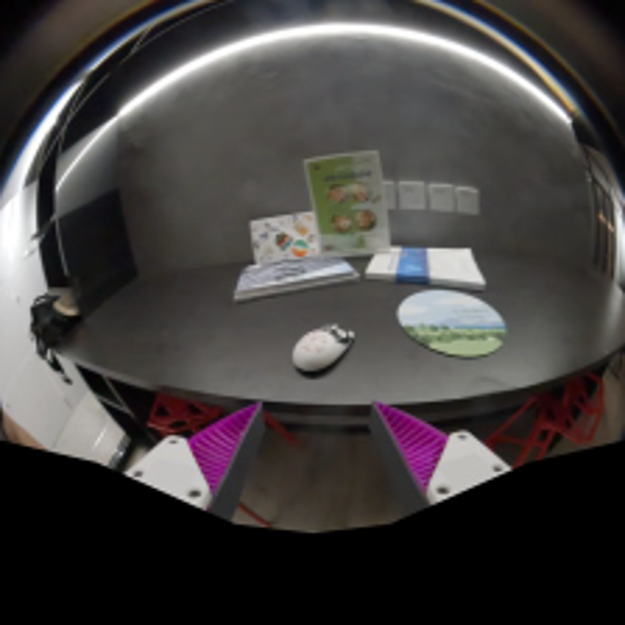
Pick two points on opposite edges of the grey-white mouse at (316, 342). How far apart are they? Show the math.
Real size ≈ 6.1 cm
Opposite edges: (306, 332), (335, 362)
Size in pixels = √((335 - 306)² + (362 - 332)²) = 42 px
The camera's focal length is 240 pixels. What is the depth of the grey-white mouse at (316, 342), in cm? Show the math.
Depth = focal length × real size / size in pixels = 240 × 6.1 / 42 = 34.9 cm
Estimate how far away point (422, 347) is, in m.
0.347
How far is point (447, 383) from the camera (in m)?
0.276
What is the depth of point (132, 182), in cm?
74.1
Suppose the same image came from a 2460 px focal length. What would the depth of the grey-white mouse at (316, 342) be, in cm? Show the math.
Depth = focal length × real size / size in pixels = 2460 × 6.1 / 42 = 357.3 cm
